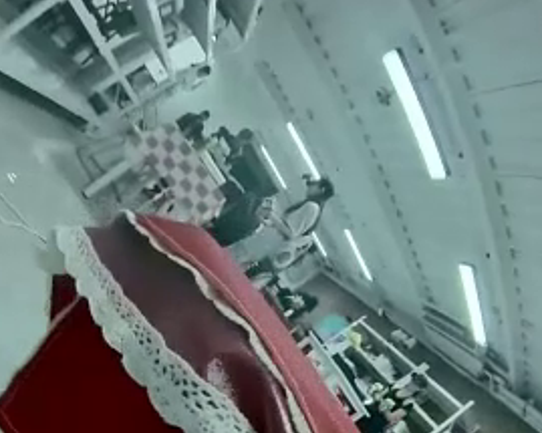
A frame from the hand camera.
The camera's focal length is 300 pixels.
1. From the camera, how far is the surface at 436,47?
2.17 metres
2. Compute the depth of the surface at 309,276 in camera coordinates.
6.24 metres
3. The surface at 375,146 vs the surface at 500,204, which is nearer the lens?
the surface at 500,204
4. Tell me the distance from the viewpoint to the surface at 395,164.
3.84 metres
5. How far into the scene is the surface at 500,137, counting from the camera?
2.17 metres
